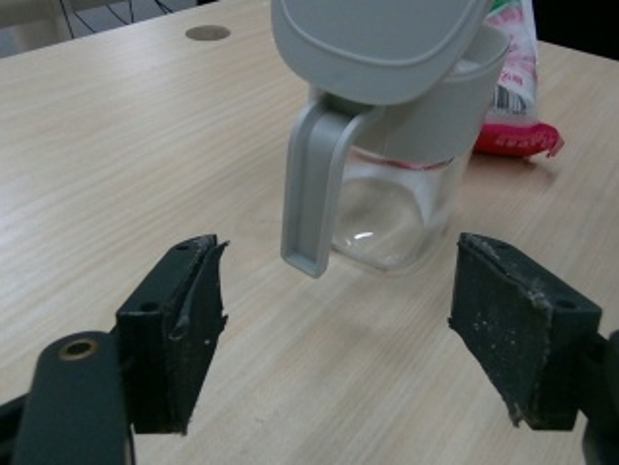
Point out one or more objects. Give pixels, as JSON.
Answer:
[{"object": "clear jar", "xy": [393, 198]}]

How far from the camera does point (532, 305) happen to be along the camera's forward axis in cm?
7.4

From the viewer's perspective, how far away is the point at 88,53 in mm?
410

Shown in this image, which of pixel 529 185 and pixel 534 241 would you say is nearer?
pixel 534 241

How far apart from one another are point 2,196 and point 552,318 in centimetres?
29.0

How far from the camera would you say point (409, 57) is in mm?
126

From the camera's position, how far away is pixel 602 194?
0.275 m

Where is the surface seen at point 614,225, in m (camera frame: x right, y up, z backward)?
(0.183, 0.004, -0.252)

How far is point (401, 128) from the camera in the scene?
0.160 metres

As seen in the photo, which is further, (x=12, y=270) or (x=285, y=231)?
(x=12, y=270)

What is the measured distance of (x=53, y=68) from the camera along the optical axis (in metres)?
0.382

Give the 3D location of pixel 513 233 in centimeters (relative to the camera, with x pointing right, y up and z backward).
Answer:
(11.8, -0.1, -24.3)

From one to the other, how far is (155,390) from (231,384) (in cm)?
10.6

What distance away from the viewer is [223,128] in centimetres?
31.5

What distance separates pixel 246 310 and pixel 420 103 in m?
0.118

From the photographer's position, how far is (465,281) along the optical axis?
99 millimetres

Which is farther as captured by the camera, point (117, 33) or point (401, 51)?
point (117, 33)

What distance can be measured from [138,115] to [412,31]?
26.3cm
